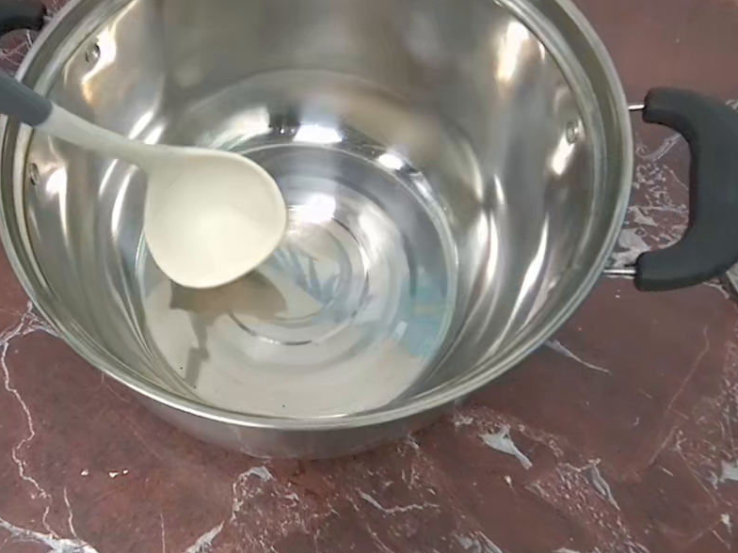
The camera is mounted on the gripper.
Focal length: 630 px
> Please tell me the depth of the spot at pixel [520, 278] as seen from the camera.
I'd say 30.8 centimetres.
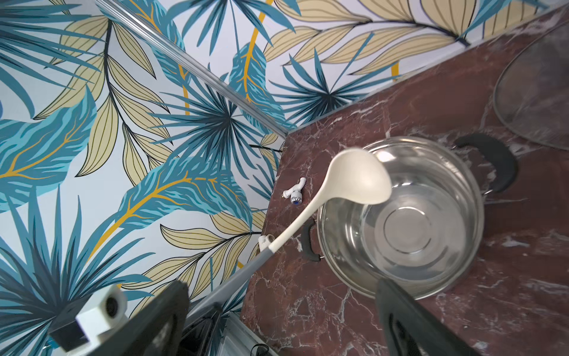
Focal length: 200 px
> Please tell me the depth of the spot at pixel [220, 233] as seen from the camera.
I'd say 74.7 centimetres.
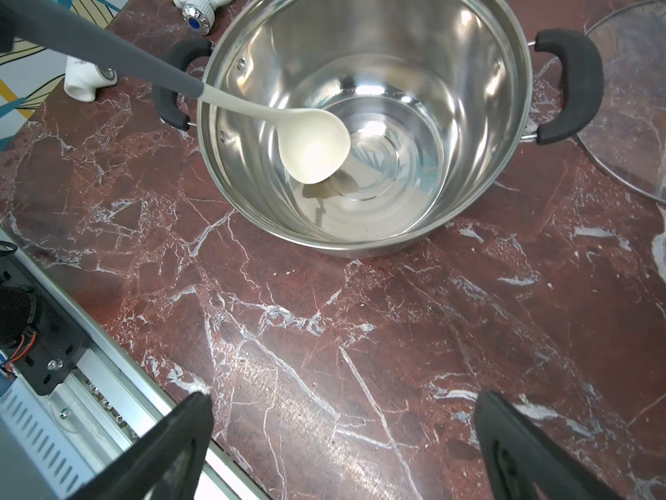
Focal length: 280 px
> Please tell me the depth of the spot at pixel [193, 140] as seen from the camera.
I'd say 38.4 centimetres.
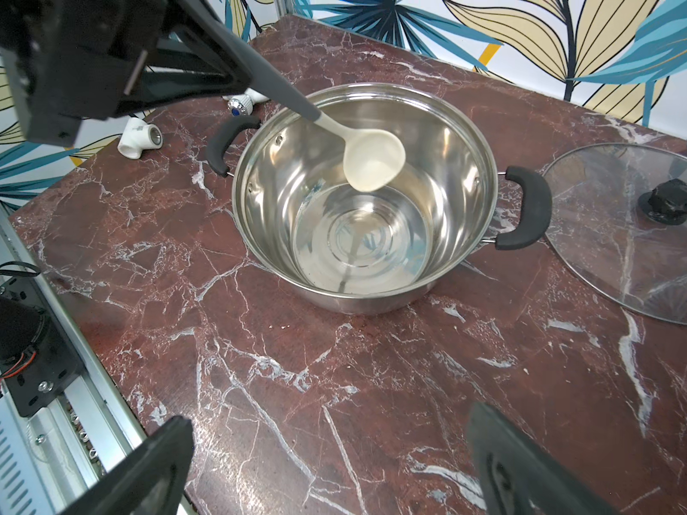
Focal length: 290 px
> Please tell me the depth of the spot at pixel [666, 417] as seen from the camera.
I'd say 28.5 centimetres.
